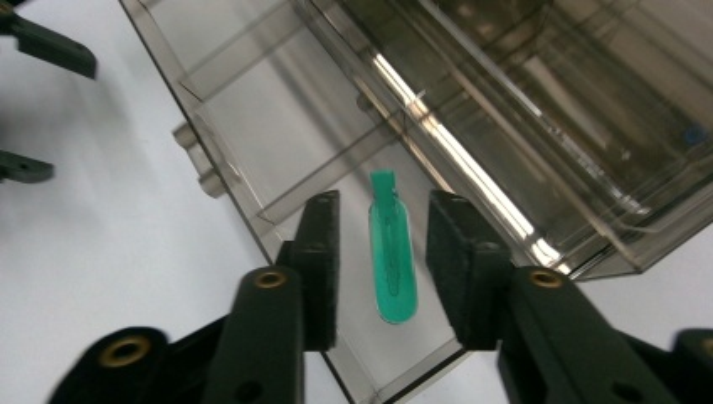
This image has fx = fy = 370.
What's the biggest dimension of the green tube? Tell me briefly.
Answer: Around 4.5 centimetres long.
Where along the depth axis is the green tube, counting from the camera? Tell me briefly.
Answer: Close to 11.2 centimetres.
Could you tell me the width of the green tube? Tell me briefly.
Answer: The green tube: about 1.2 centimetres.
